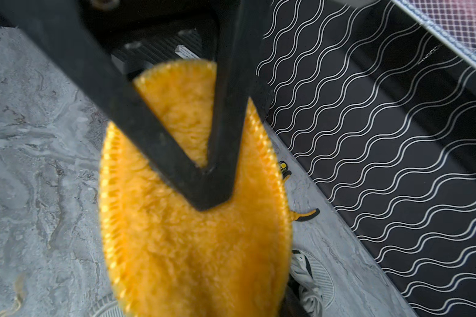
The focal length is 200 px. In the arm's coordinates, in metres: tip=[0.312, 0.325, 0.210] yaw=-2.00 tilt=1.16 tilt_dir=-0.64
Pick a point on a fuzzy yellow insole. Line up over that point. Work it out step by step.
Fuzzy yellow insole: pixel (196, 252)
Where the gripper would land: (221, 294)
Error right in the image ≈ -0.022 m
Error up in the image ≈ 0.007 m
Image right, in the arm's axes = (cos(yaw), sin(yaw)) = (cos(-2.00), sin(-2.00)) = (-0.416, -0.909)
Image up, in the arm's axes = (-sin(yaw), cos(yaw)) = (0.909, -0.416)
Move = error right × image right + error up × image up = -0.022 × (-0.416, -0.909) + 0.007 × (0.909, -0.416) = (0.016, 0.017) m
Goal = tip + move = (0.312, 0.325) + (0.016, 0.017) = (0.328, 0.342) m
Distance to move = √(0.016² + 0.017²) = 0.023 m
Lined up already (within 0.02 m)? 0.023 ≥ 0.02, so no
